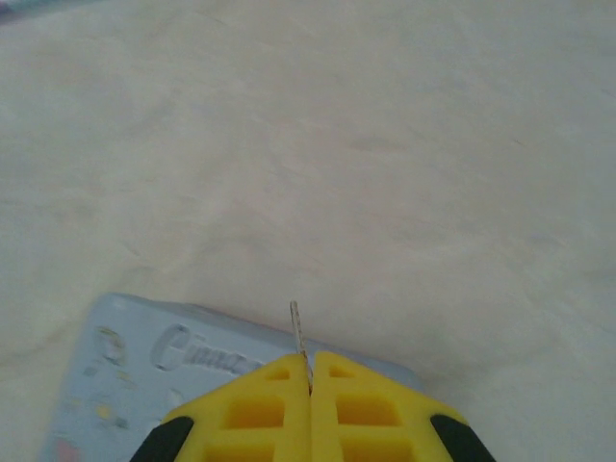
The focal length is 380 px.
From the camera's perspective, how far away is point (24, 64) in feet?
1.243

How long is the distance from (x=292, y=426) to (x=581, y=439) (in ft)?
0.664

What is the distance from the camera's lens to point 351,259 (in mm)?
241

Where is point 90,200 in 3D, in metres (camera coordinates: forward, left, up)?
(0.313, 0.177, 0.026)

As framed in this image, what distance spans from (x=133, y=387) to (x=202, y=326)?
1.80 inches

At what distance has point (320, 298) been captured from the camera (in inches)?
9.47

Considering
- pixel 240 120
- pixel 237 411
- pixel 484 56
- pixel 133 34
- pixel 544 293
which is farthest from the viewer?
pixel 133 34

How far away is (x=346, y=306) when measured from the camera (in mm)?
235

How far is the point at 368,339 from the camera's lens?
0.227m

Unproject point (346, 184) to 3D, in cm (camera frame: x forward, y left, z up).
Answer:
(25.3, -2.8, 3.2)

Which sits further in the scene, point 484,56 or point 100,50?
point 100,50

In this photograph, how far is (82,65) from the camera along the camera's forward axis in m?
0.354

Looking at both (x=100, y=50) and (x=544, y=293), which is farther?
(x=100, y=50)

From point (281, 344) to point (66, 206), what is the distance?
0.254m

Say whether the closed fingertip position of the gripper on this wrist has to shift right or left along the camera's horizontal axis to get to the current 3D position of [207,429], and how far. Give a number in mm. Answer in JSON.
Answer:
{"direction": "left", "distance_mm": 17}

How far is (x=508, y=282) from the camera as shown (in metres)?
0.213

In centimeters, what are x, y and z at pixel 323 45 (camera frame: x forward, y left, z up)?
(28.3, -1.5, 14.1)

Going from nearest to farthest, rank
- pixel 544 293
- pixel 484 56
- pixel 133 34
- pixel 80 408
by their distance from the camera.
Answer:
pixel 80 408 < pixel 544 293 < pixel 484 56 < pixel 133 34

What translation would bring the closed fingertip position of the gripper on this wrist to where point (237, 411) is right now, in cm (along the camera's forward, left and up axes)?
(-2.1, 1.4, 0.1)

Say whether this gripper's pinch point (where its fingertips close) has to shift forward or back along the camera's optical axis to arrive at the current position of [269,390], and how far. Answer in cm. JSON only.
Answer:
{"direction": "back", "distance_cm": 2.0}

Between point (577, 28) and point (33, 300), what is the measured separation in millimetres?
439

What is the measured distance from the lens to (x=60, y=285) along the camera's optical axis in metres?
0.302

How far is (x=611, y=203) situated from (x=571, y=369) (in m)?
0.093

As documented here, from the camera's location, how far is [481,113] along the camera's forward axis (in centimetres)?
23.9

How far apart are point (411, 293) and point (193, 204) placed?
0.550 feet

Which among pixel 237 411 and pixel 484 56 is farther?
pixel 484 56

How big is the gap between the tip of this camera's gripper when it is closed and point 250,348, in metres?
0.080
